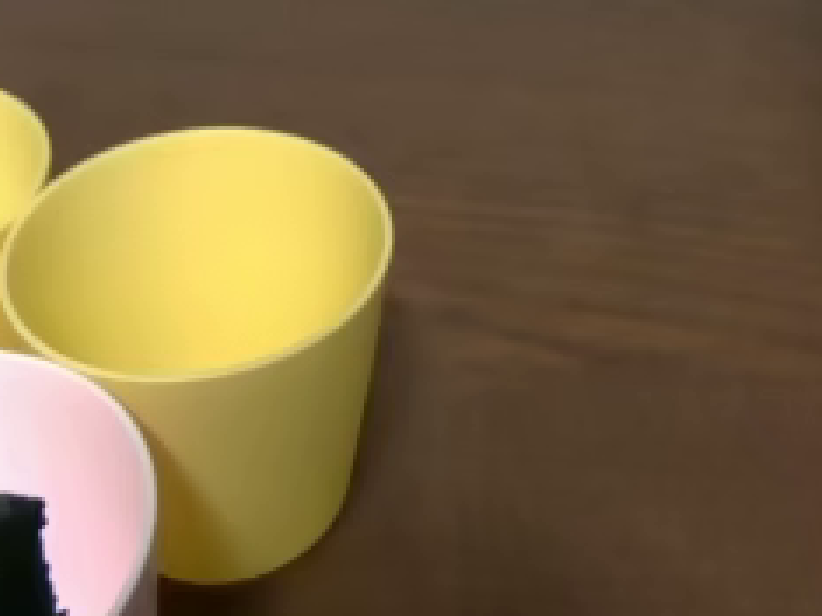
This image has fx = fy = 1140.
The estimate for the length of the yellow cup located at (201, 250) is 9.7 cm.
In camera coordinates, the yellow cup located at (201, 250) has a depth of 27.4 cm.
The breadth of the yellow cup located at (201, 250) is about 6.3 cm.
